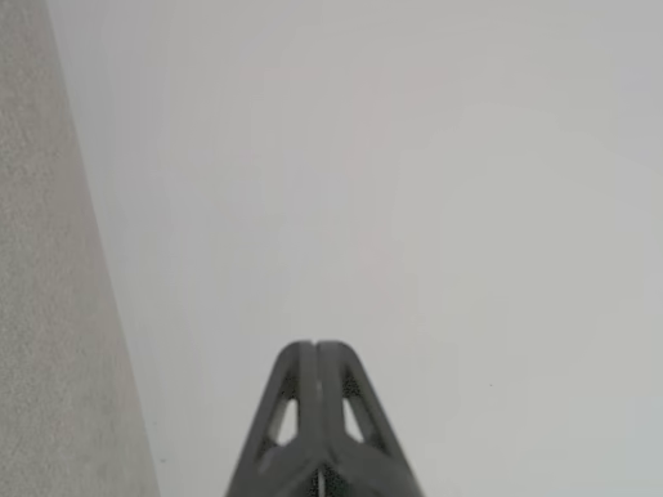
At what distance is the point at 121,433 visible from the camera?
382 millimetres

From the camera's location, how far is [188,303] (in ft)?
2.233

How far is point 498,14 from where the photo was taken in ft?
1.644

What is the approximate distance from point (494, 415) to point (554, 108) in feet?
1.200

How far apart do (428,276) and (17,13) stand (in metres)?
0.449

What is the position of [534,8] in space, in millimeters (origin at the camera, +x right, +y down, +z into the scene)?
(159, -189, 497)

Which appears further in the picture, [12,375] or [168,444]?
[168,444]

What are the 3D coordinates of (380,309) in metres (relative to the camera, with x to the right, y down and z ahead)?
(0.052, 0.063, 0.665)

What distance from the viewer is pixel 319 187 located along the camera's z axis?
0.595m

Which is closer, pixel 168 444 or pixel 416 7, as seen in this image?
pixel 416 7

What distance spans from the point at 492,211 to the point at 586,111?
119 millimetres

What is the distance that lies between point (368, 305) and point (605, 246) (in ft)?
0.779

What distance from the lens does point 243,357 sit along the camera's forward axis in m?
0.716

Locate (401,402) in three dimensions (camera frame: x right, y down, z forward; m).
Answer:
(0.081, 0.177, 0.730)

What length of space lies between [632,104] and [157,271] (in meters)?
0.475

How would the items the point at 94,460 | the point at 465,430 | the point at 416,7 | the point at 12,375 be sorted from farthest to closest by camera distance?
1. the point at 465,430
2. the point at 416,7
3. the point at 94,460
4. the point at 12,375

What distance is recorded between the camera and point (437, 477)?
79.3 cm

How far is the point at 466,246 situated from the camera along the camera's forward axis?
0.615 m

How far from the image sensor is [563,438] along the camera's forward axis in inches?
29.05

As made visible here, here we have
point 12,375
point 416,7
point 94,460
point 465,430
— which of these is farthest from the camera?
point 465,430

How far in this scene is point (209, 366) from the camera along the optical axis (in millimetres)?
729

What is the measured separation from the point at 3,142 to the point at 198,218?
36.0cm

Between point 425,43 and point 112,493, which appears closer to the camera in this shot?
point 112,493
